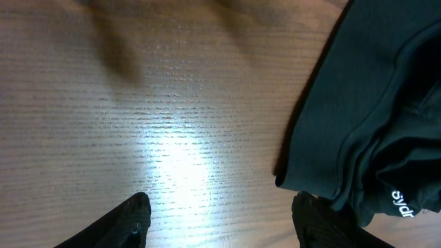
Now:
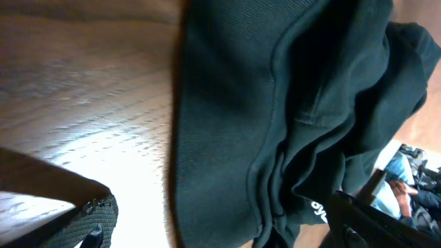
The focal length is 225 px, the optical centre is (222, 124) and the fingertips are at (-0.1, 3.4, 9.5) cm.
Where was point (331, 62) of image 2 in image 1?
out of view
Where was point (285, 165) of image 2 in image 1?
[377, 150]
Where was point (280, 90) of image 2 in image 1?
[397, 79]
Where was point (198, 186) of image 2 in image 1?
[312, 124]
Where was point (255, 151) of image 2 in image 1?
[359, 119]
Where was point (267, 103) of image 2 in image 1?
[382, 85]
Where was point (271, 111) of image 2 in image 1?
[384, 91]
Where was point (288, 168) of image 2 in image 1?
[379, 155]
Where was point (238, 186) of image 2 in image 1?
[333, 146]
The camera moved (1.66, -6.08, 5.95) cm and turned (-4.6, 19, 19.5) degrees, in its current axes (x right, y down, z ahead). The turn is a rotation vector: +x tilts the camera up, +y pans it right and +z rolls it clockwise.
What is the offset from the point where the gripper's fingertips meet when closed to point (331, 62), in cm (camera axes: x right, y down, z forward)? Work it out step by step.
Same point in image 1: out of view, so can't triangulate
Estimated depth ~ 13.0 cm
Right of the camera = (x - centre x) * depth / focal length = (331 - 222) * 13.0 / 225 = 6.3 cm
Down from the camera = (y - centre y) * depth / focal length = (62 - 124) * 13.0 / 225 = -3.6 cm
Offset = (right, down, depth) - fingertips = (6.3, -3.6, 13.0) - (-0.1, 3.4, 9.5) = (6.4, -7.0, 3.5) cm
Between the fingers? no
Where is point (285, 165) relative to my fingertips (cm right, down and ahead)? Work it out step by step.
Same point in image 1: (377, 150)
Lens distortion: small
Without the rotation = (377, 150) rotated by (4.6, -19, -19.5) degrees = (283, 96)
Disparity in y = 96 - 165 = -69 px
Pixels from centre = 96 - 124 = -28 px
Depth = (focal length * move down - pixels from centre * move ahead) / disparity = (225 * (-6.08) - (-28) * 5.95) / (-69) = (-1368 - (-166.6)) / (-69) = -1201.4 / (-69) = 17.4 cm
Right of the camera = (x - centre x) * depth / focal length = (285 - 222) * 17.4 / 225 = 4.9 cm
Down from the camera = (y - centre y) * depth / focal length = (165 - 124) * 17.4 / 225 = 3.2 cm
Offset = (right, down, depth) - fingertips = (4.9, 3.2, 17.4) - (-0.1, 3.4, 9.5) = (5.0, -0.2, 7.9) cm
Between the fingers? no
